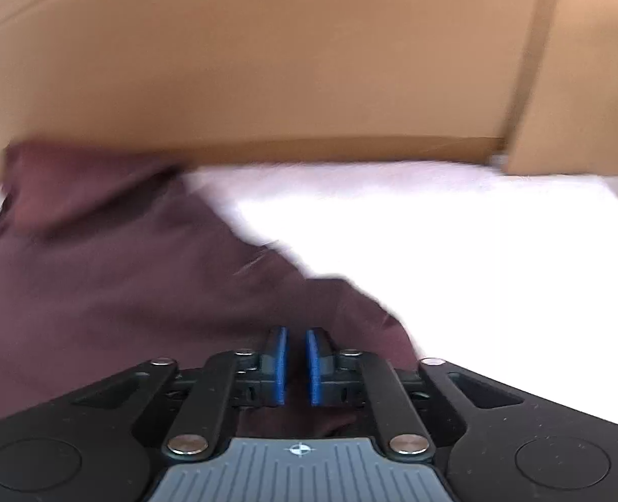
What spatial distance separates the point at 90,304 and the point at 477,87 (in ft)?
0.794

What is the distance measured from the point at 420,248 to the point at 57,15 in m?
0.251

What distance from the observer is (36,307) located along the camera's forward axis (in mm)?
165

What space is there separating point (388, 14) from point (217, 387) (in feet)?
0.594

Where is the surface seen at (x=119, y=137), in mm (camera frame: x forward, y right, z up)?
(247, -141, 84)

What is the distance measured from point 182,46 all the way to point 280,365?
0.586 feet

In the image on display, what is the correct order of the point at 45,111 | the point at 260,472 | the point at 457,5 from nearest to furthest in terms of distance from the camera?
the point at 260,472 → the point at 457,5 → the point at 45,111

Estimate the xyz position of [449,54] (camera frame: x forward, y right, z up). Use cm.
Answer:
(17.6, 7.7, 10.7)

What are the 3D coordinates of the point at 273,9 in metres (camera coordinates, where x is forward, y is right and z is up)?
(0.163, -0.018, 0.122)

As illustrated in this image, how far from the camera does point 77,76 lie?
195mm

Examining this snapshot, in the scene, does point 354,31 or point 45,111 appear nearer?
point 354,31

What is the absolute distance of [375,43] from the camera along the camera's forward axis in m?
0.177

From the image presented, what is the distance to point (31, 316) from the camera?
0.533ft

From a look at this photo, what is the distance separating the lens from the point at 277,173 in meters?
0.244

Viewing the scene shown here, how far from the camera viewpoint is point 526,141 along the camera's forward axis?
220 mm

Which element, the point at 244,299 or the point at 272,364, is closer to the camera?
the point at 272,364

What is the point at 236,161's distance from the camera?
10.25 inches

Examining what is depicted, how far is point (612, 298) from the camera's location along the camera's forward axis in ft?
0.499

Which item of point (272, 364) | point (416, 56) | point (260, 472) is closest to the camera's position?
point (260, 472)

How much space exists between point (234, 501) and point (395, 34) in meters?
0.203

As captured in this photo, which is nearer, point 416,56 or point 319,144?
point 416,56

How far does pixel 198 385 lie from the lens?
79 millimetres

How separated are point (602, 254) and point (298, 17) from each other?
21.2 cm
